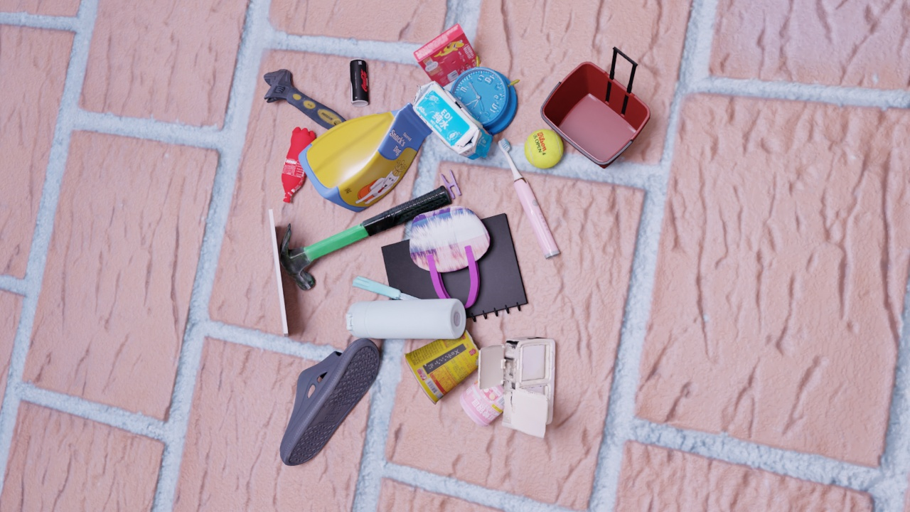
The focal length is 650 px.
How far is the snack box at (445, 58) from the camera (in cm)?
110.5
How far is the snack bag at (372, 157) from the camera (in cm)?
111.1
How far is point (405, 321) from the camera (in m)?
1.06
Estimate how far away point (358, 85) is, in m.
1.18
